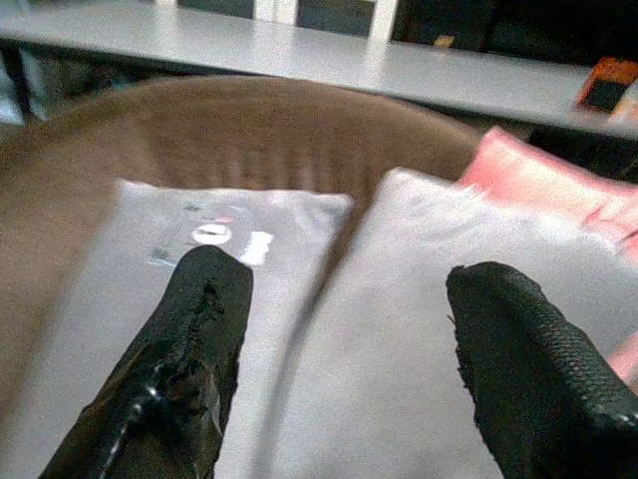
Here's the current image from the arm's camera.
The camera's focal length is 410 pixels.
For the point at (537, 175) and the point at (543, 319), whose distance to the camera is larger?
the point at (537, 175)

Camera distance of the point at (297, 34) (centimetres)?
102.7 cm

Of the point at (324, 171) and the point at (77, 219), which lies nearer to the camera?
the point at (77, 219)

